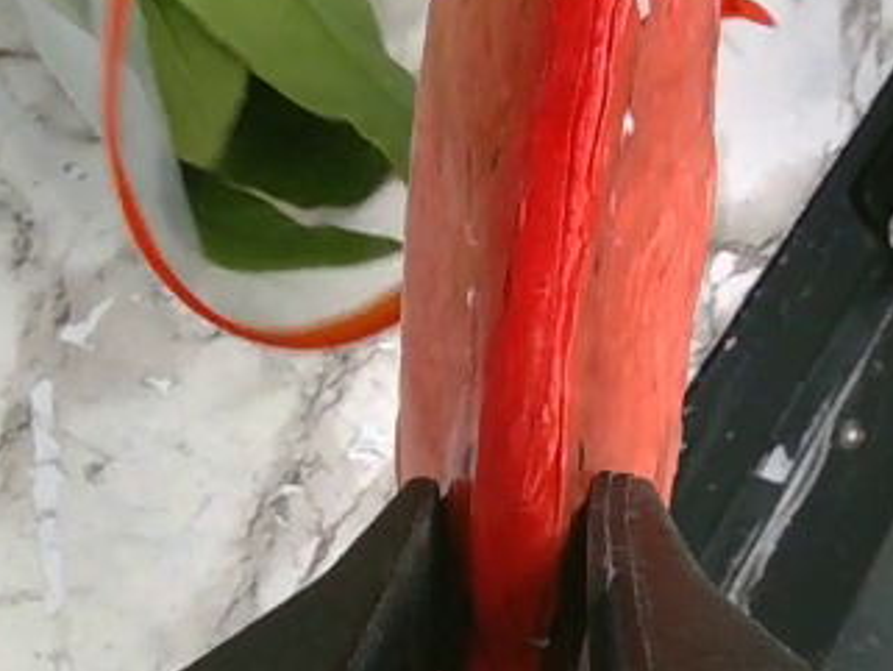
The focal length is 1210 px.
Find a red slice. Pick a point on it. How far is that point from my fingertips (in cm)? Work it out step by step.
Where the fingertips would meet: pixel (519, 502), depth: about 14.9 cm
Red slice: pixel (563, 126), depth: about 13.1 cm
Ahead = object depth - fingertip depth = 13.1 - 14.9 = -1.8 cm
Right of the fingertips: about 0.6 cm
Down from the fingertips: about -4.3 cm
Distance = sqrt(ahead^2 + right^2 + down^2) = sqrt((-1.8)^2 + 0.6^2 + (-4.3)^2) = 4.7 cm
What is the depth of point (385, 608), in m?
0.10
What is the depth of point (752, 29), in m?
0.50
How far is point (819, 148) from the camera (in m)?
0.52
